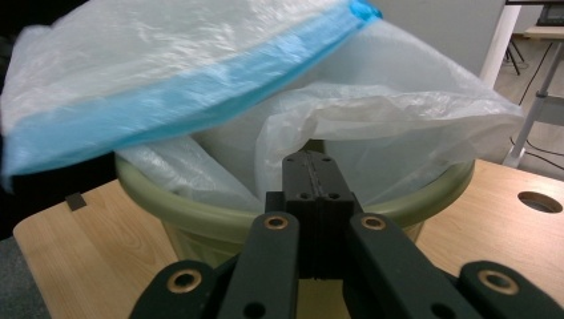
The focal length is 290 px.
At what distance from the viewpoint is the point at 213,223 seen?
0.109 meters

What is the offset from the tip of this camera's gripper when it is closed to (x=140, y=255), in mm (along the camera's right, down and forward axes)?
(-178, 108, 234)

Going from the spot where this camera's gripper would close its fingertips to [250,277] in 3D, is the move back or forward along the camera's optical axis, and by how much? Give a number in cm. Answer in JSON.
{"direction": "back", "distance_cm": 5.7}

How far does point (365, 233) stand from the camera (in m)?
0.066

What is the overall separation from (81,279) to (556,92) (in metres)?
3.654

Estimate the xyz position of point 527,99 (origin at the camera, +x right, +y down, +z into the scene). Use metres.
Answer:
(2.175, -0.538, 2.525)

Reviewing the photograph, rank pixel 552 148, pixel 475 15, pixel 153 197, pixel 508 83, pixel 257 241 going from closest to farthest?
pixel 257 241 < pixel 153 197 < pixel 475 15 < pixel 552 148 < pixel 508 83

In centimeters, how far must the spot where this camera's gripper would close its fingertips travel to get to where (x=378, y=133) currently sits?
5.2

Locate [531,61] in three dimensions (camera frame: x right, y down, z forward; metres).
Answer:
(3.143, -1.232, 3.595)

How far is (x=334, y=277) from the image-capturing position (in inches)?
3.17

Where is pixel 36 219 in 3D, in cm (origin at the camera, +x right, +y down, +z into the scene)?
(-34.9, 8.6, 41.0)

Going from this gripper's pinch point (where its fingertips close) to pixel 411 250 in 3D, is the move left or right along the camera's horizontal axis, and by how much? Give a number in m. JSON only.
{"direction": "right", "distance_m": 0.019}

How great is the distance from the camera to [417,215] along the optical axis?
112 mm

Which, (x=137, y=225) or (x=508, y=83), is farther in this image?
(x=508, y=83)

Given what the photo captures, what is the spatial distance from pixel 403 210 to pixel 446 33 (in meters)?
1.808

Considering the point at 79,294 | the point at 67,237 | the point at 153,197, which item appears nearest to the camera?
the point at 153,197

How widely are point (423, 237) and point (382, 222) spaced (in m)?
0.338

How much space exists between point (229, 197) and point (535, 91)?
357.9 centimetres

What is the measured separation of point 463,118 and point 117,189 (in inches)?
19.27

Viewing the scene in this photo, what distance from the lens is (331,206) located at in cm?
7.6

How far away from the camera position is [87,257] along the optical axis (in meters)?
0.347

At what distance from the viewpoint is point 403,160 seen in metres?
0.150

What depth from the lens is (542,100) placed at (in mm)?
1452

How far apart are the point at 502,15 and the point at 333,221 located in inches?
73.09

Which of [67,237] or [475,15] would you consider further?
[475,15]

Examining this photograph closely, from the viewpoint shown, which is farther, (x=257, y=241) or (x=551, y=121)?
(x=551, y=121)

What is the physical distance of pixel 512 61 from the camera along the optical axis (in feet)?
11.374
